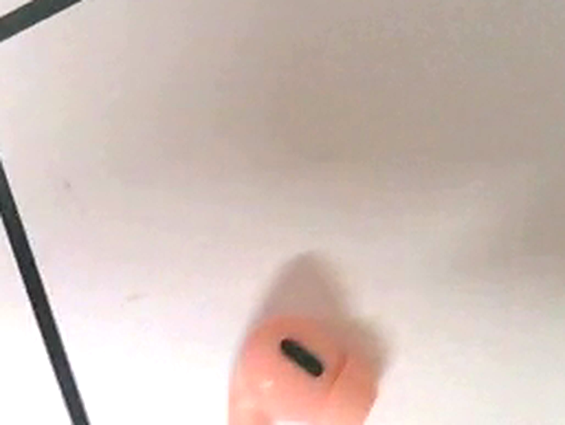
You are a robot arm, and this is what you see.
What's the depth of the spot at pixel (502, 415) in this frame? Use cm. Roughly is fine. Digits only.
13
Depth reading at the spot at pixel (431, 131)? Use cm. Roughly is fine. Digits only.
13
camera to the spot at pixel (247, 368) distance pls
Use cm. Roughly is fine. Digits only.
14
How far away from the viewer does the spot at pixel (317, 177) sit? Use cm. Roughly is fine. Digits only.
14
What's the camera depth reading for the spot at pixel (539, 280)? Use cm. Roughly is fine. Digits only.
13
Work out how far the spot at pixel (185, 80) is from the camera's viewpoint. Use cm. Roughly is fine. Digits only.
14
